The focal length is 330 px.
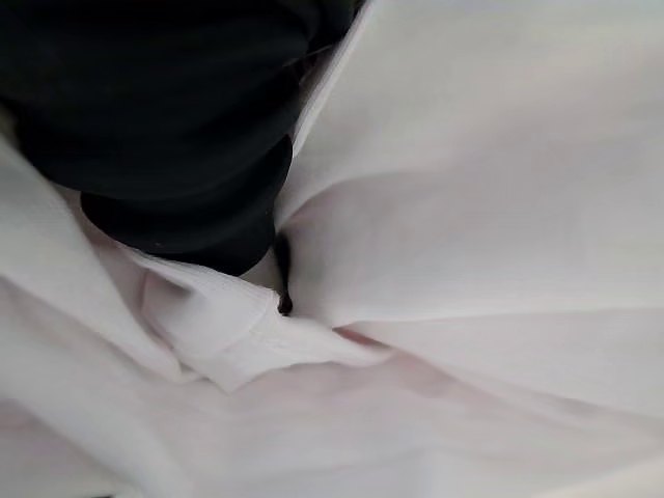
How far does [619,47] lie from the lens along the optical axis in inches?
3.44

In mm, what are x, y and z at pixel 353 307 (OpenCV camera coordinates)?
(8, 11, 79)

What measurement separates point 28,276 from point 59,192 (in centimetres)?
1.6

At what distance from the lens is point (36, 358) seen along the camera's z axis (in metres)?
0.066

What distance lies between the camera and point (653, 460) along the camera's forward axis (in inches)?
5.27

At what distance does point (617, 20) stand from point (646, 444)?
0.157 metres

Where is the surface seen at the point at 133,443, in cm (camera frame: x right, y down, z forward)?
(-4.7, 4.6, 8.2)

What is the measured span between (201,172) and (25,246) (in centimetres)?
3.1

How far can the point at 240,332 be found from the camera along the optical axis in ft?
0.234

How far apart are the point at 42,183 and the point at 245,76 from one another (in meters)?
0.037

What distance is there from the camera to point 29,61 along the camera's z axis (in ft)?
0.125

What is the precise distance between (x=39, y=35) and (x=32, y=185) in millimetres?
24

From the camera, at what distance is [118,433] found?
0.080 m

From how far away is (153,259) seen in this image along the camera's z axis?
0.062 m

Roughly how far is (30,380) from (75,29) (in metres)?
0.067

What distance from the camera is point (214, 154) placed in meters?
0.051

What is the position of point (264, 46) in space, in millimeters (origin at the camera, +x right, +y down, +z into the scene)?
(-8, -30, 45)

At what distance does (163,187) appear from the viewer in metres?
0.052
